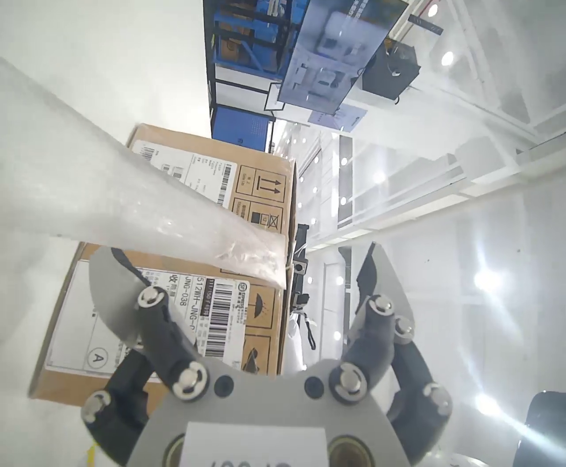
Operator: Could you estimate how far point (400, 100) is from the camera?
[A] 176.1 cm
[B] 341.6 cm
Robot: B
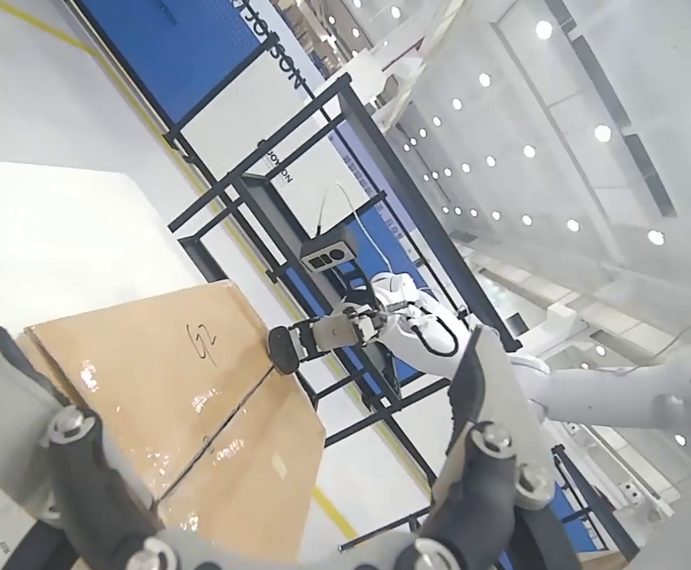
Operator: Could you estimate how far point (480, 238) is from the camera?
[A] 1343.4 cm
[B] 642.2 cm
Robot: B
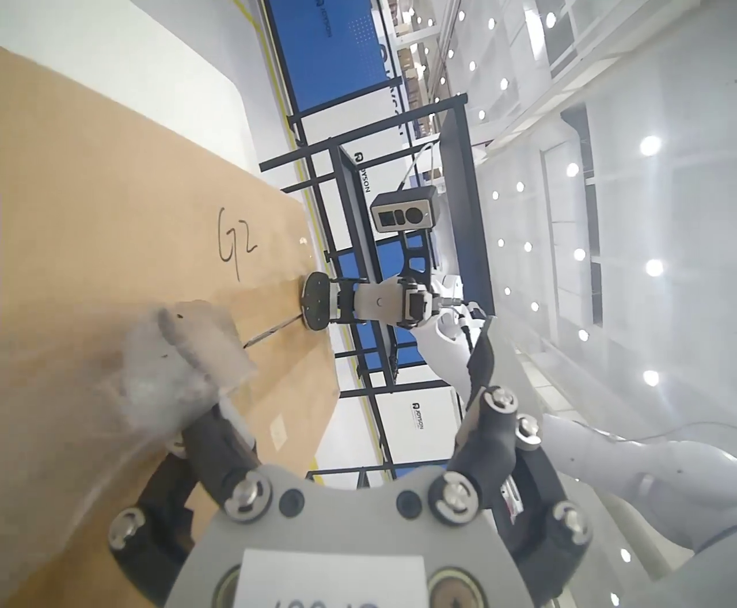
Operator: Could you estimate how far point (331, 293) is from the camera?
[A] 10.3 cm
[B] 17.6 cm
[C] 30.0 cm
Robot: C
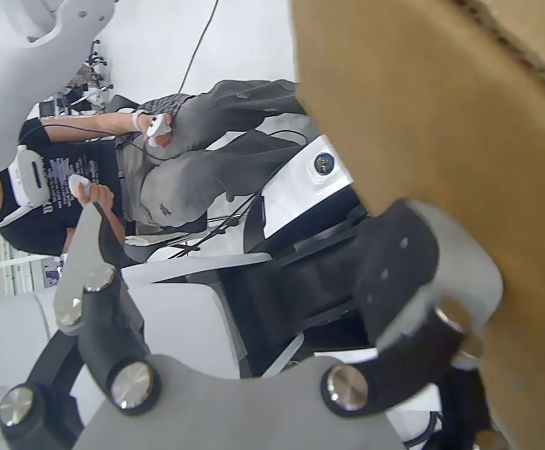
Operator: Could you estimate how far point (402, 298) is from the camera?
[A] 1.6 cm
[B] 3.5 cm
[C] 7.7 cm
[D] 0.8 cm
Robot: C
